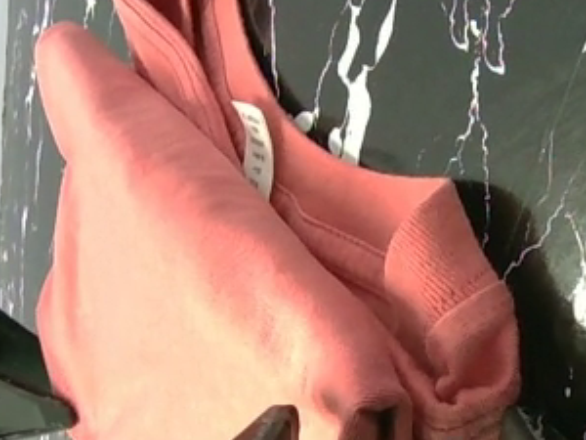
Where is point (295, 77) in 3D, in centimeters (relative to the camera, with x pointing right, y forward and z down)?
(0.2, 23.1, -4.1)

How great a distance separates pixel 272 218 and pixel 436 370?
6.9 cm

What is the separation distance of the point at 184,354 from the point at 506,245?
11.1 centimetres

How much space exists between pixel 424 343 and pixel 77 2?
37.6 centimetres

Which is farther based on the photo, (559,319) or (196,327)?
(196,327)

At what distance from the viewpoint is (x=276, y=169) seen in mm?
217

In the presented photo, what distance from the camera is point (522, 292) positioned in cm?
14.5

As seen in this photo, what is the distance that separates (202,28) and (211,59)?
1.4 cm

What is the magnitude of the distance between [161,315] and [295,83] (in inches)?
3.15

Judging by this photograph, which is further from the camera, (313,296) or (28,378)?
(28,378)

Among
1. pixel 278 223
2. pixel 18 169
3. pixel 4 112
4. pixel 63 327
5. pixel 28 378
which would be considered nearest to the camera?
pixel 278 223

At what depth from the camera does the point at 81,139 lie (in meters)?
0.269

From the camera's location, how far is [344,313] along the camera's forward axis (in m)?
0.159

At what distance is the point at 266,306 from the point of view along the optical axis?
6.86 inches

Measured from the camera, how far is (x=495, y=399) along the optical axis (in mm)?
138

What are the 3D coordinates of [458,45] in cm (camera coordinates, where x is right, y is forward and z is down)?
(3.5, 16.6, -3.7)

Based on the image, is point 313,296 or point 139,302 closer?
point 313,296

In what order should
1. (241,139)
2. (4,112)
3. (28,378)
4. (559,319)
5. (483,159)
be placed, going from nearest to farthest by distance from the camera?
1. (559,319)
2. (483,159)
3. (241,139)
4. (28,378)
5. (4,112)

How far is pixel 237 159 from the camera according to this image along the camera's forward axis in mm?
232

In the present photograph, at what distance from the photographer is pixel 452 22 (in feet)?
0.549

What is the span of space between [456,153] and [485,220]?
18 mm

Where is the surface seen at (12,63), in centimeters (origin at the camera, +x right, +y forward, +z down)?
(-21.5, 65.3, -11.9)

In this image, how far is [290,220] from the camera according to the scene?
20.6 centimetres
